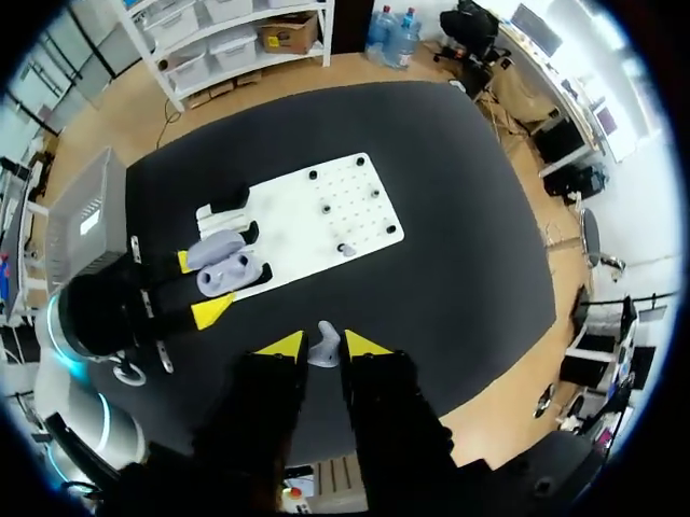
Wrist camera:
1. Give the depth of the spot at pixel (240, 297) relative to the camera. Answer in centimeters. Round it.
31 centimeters.
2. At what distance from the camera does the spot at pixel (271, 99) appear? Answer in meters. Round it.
1.24 meters.
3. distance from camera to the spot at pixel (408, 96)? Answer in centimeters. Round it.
40 centimeters.
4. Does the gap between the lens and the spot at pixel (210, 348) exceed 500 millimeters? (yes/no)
No.
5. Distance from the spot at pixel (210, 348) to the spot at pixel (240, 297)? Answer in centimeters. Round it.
10 centimeters.
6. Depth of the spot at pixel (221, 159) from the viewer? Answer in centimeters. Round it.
34 centimeters.
